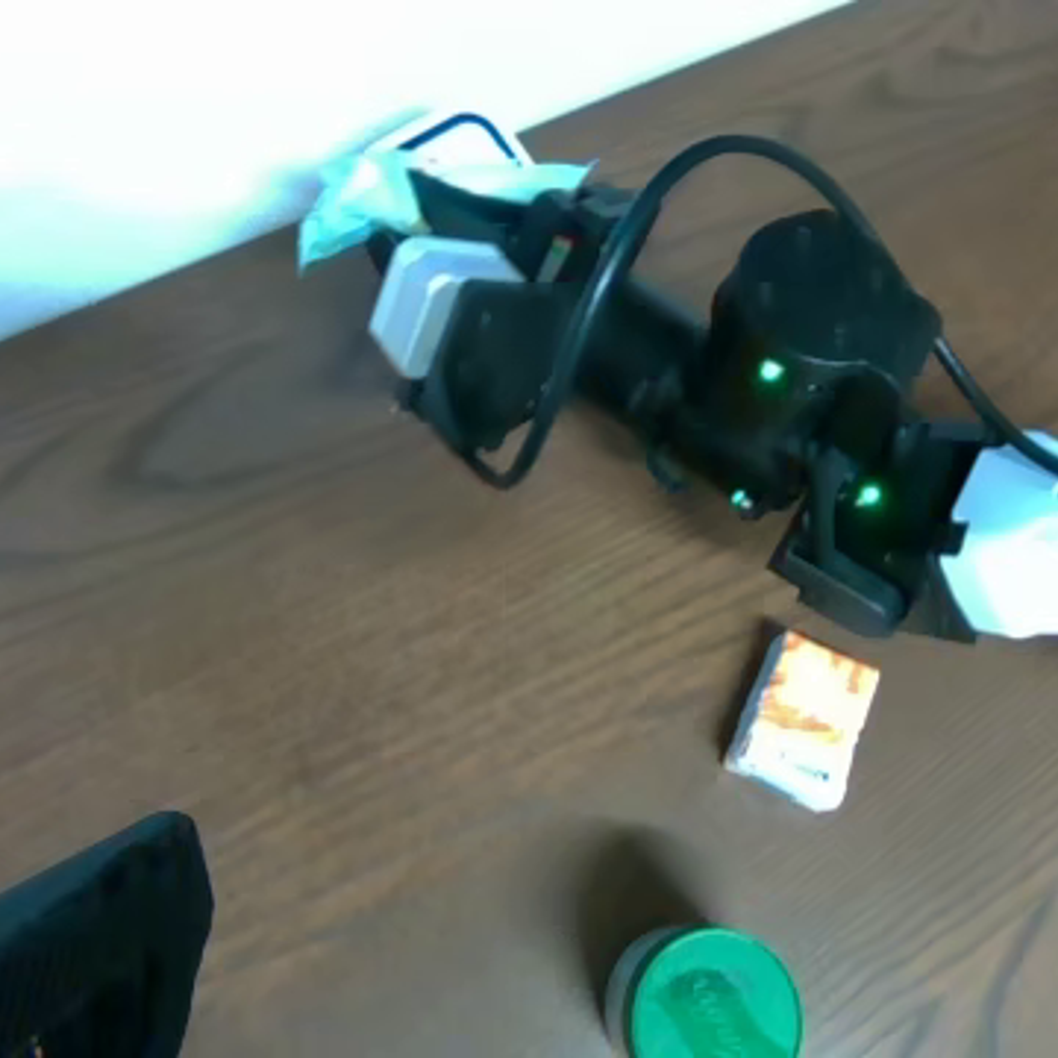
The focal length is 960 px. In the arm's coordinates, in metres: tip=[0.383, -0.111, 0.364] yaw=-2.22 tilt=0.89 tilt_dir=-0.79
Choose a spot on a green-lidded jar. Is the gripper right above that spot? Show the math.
Green-lidded jar: pixel (700, 988)
Going straight down, the gripper lands at: (514, 934)
Error right in the image ≈ 0.068 m
Error up in the image ≈ -0.020 m
Image right, in the arm's axes = (cos(yaw), sin(yaw)) = (cos(-2.22), sin(-2.22)) = (-0.605, -0.797)
Image up, in the arm's axes = (-sin(yaw), cos(yaw)) = (0.797, -0.605)
Move = error right · image right + error up · image up = 0.068 · (-0.605, -0.797) + (-0.020) · (0.797, -0.605) = (-0.057, -0.042) m
Target = tip + move = (0.383, -0.111) + (-0.057, -0.042) = (0.326, -0.153) m
Distance to move = √((-0.057)² + (-0.042)²) = 0.071 m
Lined up (within 0.02 m)? 0.071 ≥ 0.02, so no
